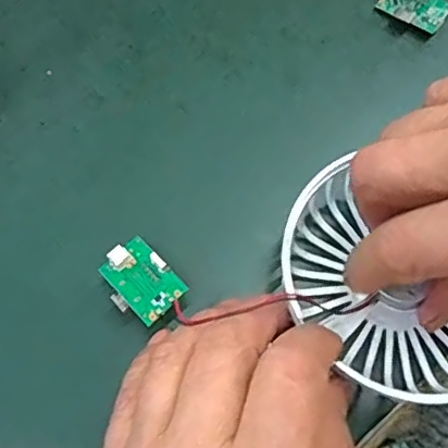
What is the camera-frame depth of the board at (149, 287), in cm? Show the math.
Edges: (110, 250), (168, 312)
Real span across the line of sight: about 3.1 cm
Span in the image = sqrt((168 - 110)^2 + (312 - 250)^2) = 85 px
Focal length: about 620 px
Distance from the camera = focal length * real span / span in the image = 620 * 3.1 / 85 = 22.6 cm
